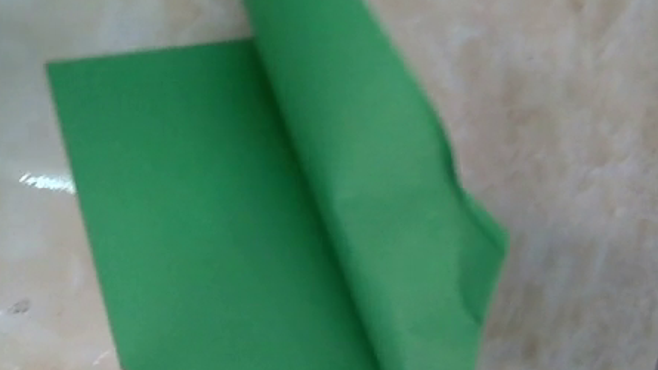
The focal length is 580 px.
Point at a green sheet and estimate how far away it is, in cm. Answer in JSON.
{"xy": [297, 258], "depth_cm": 20.6}
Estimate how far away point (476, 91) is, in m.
0.278
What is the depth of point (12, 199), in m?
0.145
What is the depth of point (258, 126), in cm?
19.0
